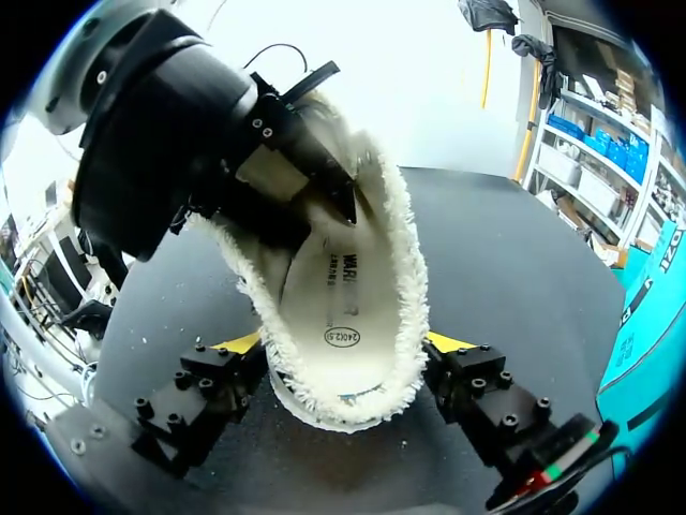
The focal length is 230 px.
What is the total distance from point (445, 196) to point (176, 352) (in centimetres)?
33.5

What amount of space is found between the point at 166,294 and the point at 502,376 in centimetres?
22.1

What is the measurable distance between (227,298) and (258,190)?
0.082 metres

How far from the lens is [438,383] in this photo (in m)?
0.075

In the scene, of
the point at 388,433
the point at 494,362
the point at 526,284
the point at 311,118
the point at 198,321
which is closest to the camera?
the point at 494,362

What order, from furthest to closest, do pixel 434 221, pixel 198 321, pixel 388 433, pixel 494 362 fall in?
1. pixel 434 221
2. pixel 198 321
3. pixel 388 433
4. pixel 494 362

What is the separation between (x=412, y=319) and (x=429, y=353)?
0.017m

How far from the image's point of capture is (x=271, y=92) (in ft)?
0.273

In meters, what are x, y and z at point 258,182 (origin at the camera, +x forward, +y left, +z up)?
(0.115, 0.048, 0.040)

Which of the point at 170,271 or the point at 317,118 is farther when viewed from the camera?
the point at 170,271

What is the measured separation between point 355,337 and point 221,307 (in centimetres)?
9.9

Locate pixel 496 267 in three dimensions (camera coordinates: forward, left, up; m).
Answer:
(0.177, -0.142, -0.011)

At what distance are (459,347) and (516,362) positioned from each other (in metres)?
0.080

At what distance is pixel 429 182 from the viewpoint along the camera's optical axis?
0.316 m

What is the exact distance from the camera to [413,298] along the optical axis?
0.087m

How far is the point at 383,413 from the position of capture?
0.222 feet

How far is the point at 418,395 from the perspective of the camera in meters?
0.101

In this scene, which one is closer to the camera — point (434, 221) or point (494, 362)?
point (494, 362)

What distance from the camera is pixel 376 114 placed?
41.2cm

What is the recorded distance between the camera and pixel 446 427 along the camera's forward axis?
0.275ft

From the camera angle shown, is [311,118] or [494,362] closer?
[494,362]

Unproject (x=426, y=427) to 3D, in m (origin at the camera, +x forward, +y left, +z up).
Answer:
(0.086, -0.042, -0.089)

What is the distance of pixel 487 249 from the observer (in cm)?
19.7
